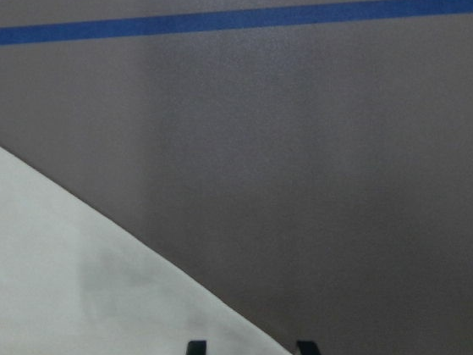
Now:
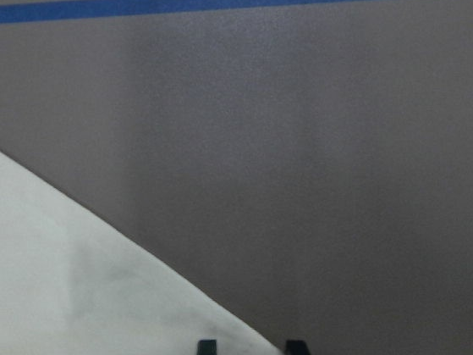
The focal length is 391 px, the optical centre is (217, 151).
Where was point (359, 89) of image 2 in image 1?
[367, 105]
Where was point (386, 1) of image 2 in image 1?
[393, 20]
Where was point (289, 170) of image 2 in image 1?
[300, 183]
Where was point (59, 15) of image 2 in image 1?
[82, 35]
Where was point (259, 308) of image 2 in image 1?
[271, 314]
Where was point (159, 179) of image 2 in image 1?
[176, 190]
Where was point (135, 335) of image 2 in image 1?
[155, 339]
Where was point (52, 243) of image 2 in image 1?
[77, 251]
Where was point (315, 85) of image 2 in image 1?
[325, 101]
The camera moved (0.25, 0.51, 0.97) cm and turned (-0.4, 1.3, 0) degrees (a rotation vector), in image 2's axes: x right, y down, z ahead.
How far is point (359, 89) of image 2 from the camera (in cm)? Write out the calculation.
In image 1: (367, 105)
Lens distortion: small
With the camera's turn undone = (367, 105) rotated by (0.4, -1.3, 0) degrees = (357, 103)
Shift in y = 103 - 89 = 14 px
Pixels from centre = 103 - 151 = -48 px
Depth = (focal length * move down - pixels from centre * move ahead) / shift = (391 * 0.51 - (-48) * 0.97) / 14 = (199.41 - (-46.56)) / 14 = 245.97 / 14 = 17.6 cm
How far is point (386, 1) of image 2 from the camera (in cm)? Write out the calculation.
In image 1: (393, 20)
Lens distortion: small
With the camera's turn undone = (393, 20) rotated by (0.4, -1.3, 0) degrees = (383, 18)
Shift in y = 18 - 1 = 17 px
Pixels from centre = 18 - 151 = -133 px
Depth = (focal length * move down - pixels from centre * move ahead) / shift = (391 * 0.51 - (-133) * 0.97) / 17 = (199.41 - (-129.01)) / 17 = 328.42 / 17 = 19.3 cm
